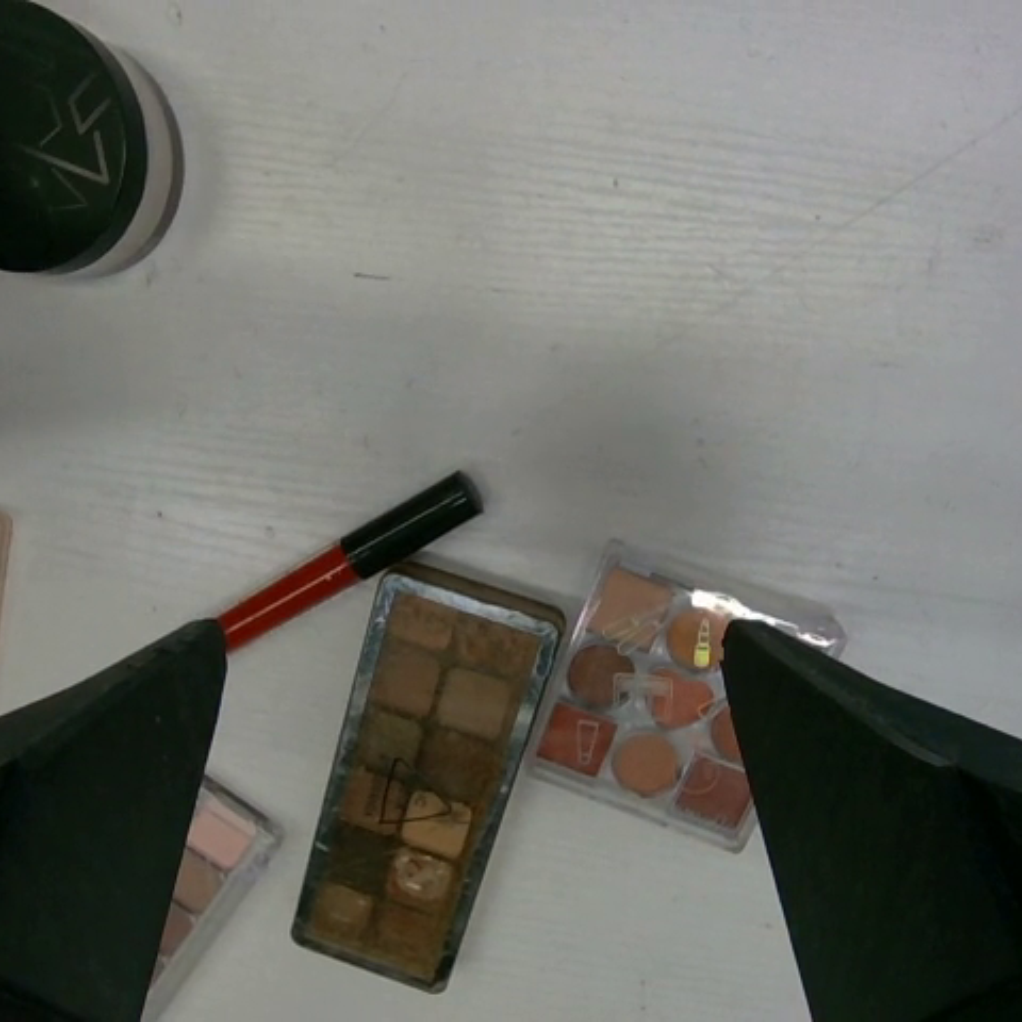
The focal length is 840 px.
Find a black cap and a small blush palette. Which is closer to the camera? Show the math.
Black cap: pixel (22, 128), depth ≈ 19.8 cm
Small blush palette: pixel (635, 735), depth ≈ 23.1 cm
Comparison: 19.8 < 23.1
Answer: black cap
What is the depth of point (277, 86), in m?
0.212
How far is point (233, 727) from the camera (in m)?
0.256
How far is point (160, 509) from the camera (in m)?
0.244
